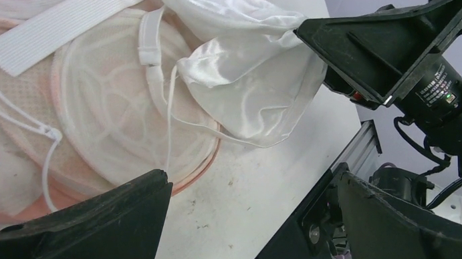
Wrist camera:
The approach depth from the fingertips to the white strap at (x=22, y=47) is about 0.086 m.
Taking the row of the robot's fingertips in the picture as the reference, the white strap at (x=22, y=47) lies above it.
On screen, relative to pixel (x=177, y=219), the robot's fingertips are higher.
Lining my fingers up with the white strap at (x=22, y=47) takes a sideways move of 0.155 m left.
